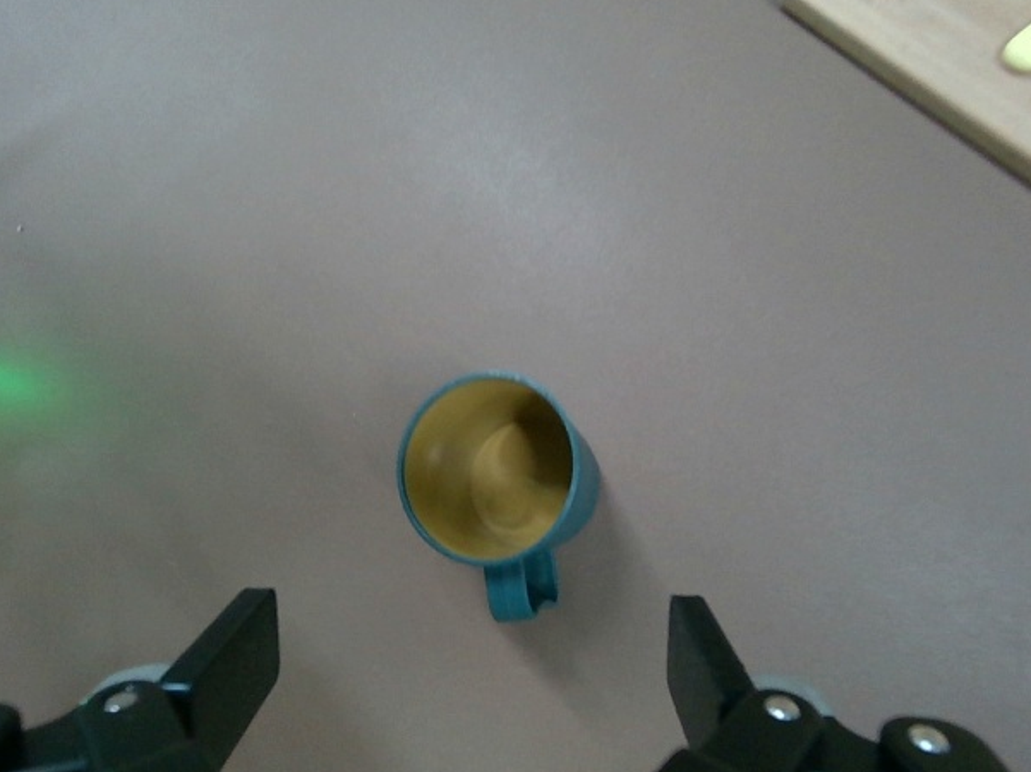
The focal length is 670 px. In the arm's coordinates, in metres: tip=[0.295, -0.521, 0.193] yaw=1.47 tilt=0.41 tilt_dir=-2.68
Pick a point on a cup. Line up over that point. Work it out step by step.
Cup: pixel (498, 474)
Going straight down, the gripper lands at: (587, 588)
Offset right in the image ~ -0.048 m
Offset up in the image ~ 0.063 m
Image right, in the arm's axes = (cos(yaw), sin(yaw)) = (cos(1.47), sin(1.47)) = (0.101, 0.995)
Image up, in the arm's axes = (-sin(yaw), cos(yaw)) = (-0.995, 0.101)
Move = offset right * image right + offset up * image up = -0.048 * (0.101, 0.995) + 0.063 * (-0.995, 0.101) = (-0.068, -0.041) m
New position = tip + move = (0.295, -0.521) + (-0.068, -0.041) = (0.227, -0.562) m
Length of the move = sqrt((-0.068)**2 + (-0.041)**2) = 0.079 m
Already lined up (within 0.02 m)? 0.079 >= 0.02, so no
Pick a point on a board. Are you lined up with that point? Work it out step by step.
Board: pixel (928, 24)
Going straight down, the gripper lands at: (587, 588)
Offset right in the image ~ 0.207 m
Offset up in the image ~ 0.296 m
Image right, in the arm's axes = (cos(yaw), sin(yaw)) = (cos(1.47), sin(1.47)) = (0.101, 0.995)
Image up, in the arm's axes = (-sin(yaw), cos(yaw)) = (-0.995, 0.101)
Move = offset right * image right + offset up * image up = 0.207 * (0.101, 0.995) + 0.296 * (-0.995, 0.101) = (-0.274, 0.236) m
New position = tip + move = (0.295, -0.521) + (-0.274, 0.236) = (0.021, -0.285) m
Length of the move = sqrt((-0.274)**2 + 0.236**2) = 0.362 m
Lined up (within 0.02 m)? 0.362 >= 0.02, so no
